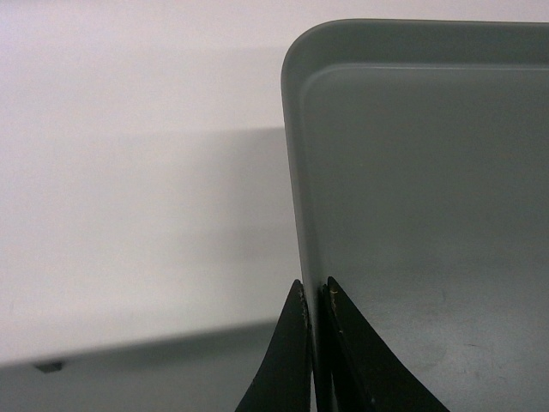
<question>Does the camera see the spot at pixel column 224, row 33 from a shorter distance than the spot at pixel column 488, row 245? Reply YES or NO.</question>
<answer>NO.</answer>
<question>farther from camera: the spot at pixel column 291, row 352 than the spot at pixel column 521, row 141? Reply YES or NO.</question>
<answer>NO.</answer>
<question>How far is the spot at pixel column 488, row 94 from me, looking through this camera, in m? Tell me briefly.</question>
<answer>Looks like 0.154 meters.</answer>
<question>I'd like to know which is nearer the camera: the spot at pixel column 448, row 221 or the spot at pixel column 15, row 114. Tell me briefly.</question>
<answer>Looks like the spot at pixel column 448, row 221.</answer>
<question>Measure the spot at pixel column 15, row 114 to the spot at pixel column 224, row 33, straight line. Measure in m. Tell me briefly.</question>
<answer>About 0.155 meters, straight-line.</answer>
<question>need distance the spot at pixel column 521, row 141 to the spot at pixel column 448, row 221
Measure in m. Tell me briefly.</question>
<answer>0.057 meters or so.</answer>
